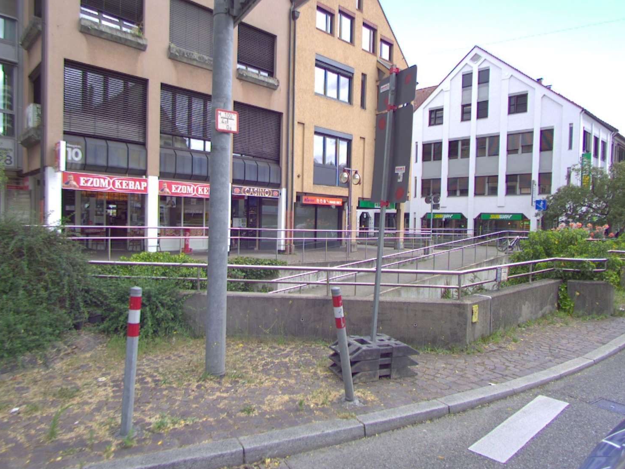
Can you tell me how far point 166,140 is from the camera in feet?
62.1

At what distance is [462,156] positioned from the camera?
39796 mm

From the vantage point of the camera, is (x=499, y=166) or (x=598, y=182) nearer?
(x=598, y=182)

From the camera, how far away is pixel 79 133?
1342 centimetres

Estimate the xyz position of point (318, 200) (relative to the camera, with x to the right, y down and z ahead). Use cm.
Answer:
(23, -167, 2154)

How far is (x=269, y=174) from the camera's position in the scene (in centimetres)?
1908

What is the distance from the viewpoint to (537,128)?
118 feet

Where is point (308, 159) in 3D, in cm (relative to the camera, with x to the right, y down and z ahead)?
(-24, -355, 2081)

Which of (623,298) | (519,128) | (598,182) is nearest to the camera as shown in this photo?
(623,298)

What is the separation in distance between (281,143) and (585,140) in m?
27.1

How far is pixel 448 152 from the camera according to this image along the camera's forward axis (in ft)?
133

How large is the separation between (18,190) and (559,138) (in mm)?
36808

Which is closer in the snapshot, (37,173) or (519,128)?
(37,173)

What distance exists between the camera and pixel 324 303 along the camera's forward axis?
42.3 ft

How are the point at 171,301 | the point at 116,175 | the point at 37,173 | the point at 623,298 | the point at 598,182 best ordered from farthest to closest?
the point at 598,182 > the point at 37,173 > the point at 116,175 > the point at 171,301 > the point at 623,298

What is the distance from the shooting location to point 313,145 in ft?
68.9

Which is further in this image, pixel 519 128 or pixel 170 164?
pixel 519 128

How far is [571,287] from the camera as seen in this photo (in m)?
7.90

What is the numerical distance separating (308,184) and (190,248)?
6.46m

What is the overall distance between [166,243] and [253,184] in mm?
4670

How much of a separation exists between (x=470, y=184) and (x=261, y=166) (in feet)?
86.5

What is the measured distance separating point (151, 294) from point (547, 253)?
7.39m

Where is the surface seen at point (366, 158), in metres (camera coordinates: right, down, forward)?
(2.96, -4.12, 24.10)
